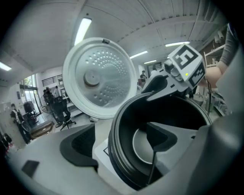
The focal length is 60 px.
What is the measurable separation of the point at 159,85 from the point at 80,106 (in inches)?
9.55

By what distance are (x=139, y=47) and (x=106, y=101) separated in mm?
3930

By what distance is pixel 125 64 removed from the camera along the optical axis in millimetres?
234

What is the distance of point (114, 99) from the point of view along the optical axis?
194 millimetres

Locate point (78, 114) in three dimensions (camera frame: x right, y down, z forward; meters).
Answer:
(-2.105, 0.913, 2.354)

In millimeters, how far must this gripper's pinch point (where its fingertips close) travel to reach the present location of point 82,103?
101

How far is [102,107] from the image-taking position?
158mm

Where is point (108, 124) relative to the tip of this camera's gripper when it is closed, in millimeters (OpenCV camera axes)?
(-390, 787, 1506)

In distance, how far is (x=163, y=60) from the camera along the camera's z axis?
450.7 centimetres

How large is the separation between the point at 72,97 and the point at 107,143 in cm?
32.6

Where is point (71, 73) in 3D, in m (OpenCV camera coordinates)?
(-0.107, -0.048, 0.096)

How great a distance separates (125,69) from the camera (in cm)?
23.4

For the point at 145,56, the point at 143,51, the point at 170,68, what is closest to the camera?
the point at 170,68

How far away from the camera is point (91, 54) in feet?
0.432

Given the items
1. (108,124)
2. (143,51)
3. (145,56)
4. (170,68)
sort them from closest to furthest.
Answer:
(170,68), (108,124), (143,51), (145,56)

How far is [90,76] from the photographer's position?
12.8cm

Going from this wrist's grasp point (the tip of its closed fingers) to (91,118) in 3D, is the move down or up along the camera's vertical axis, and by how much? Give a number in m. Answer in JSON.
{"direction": "down", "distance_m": 0.792}

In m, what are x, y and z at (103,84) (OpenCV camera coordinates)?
(-0.055, -0.037, 0.166)

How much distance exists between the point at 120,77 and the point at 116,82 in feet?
0.091

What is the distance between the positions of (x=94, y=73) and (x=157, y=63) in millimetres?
7108

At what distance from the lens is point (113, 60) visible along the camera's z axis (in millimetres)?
190

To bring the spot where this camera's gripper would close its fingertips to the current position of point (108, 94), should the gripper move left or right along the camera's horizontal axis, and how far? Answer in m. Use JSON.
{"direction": "left", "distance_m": 0.048}

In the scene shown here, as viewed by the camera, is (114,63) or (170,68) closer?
(170,68)

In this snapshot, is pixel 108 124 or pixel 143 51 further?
pixel 143 51

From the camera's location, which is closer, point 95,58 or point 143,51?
point 95,58

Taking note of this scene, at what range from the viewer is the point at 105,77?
0.562ft

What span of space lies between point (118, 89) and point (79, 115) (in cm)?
301.3
